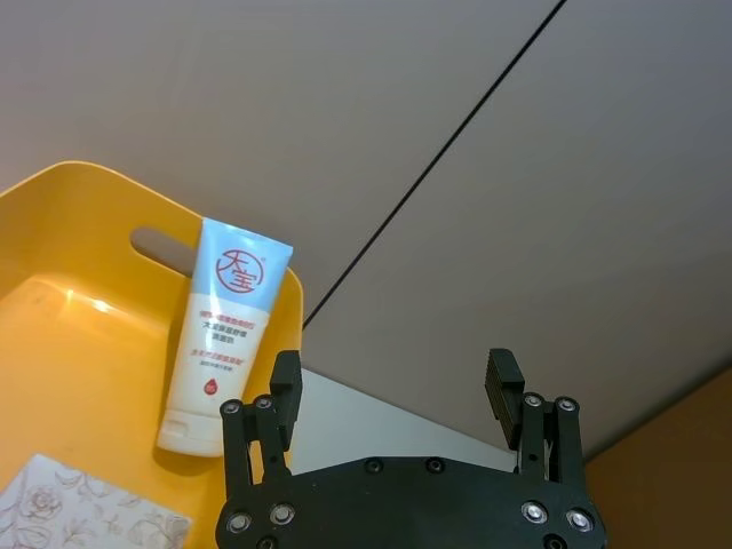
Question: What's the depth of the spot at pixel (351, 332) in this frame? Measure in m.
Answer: It's 0.471 m away.

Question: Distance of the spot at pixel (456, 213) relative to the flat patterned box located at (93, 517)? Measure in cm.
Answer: They're about 33.5 cm apart.

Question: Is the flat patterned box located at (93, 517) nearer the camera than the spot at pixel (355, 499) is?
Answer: No.

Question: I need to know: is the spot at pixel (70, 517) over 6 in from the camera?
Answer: Yes.

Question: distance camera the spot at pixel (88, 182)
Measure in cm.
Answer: 33.4 cm.

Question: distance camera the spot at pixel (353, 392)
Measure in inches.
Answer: Approximately 20.3 in.

